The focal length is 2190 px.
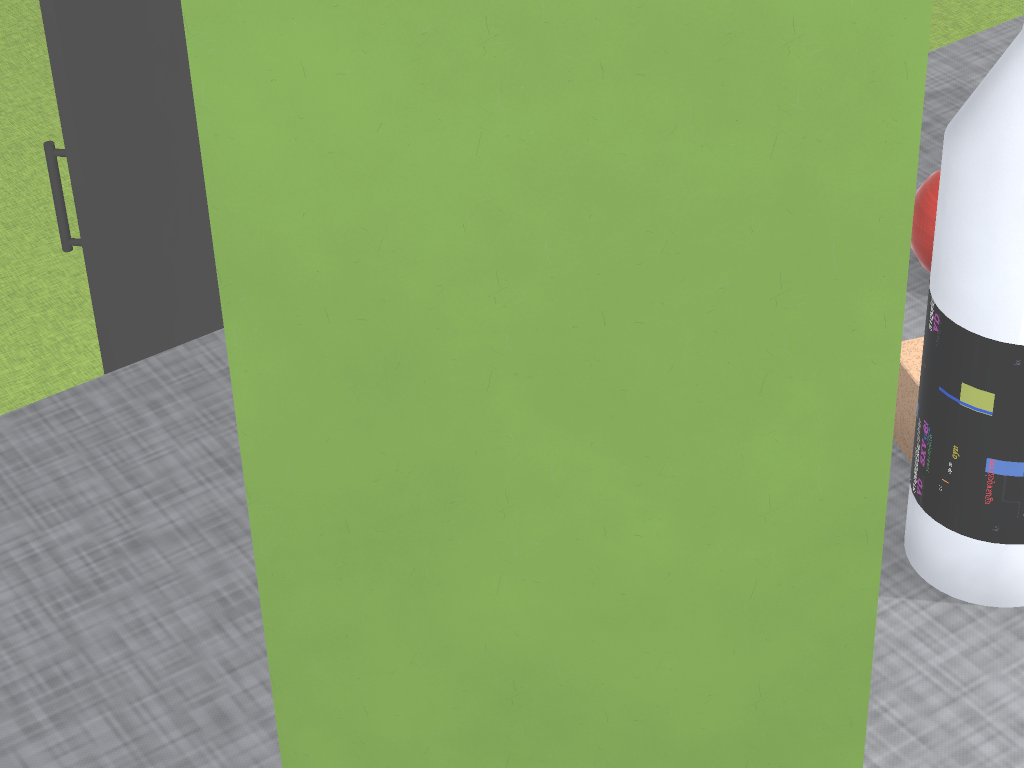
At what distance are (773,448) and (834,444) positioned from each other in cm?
1.9

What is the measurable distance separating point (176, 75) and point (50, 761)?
4.999 ft

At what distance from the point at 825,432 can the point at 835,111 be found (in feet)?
0.382

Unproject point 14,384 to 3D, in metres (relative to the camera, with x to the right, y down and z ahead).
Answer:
(-0.599, 0.001, 2.639)

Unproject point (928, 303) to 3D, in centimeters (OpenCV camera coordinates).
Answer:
(19.2, -3.7, 101.1)

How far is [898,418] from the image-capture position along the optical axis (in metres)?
1.155

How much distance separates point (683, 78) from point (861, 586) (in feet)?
0.663

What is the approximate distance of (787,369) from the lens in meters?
0.685

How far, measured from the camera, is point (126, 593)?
1088 mm

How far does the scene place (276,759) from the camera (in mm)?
993

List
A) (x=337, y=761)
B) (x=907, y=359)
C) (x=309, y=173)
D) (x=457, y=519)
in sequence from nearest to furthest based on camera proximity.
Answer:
(x=309, y=173) → (x=457, y=519) → (x=337, y=761) → (x=907, y=359)

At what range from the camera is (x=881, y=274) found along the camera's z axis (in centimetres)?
66.2

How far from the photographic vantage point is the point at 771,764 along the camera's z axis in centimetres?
78.9

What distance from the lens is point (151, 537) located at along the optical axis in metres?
1.122

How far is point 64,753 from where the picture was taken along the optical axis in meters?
1.001

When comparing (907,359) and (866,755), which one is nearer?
(866,755)

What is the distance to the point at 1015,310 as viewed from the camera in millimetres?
960

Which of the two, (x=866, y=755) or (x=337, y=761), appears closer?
(x=337, y=761)

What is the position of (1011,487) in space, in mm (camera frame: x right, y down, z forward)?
(232, 48, 1016)

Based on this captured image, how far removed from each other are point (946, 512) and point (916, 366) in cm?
11.5

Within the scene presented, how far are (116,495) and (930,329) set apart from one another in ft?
1.420

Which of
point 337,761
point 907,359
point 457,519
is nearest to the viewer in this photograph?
point 457,519
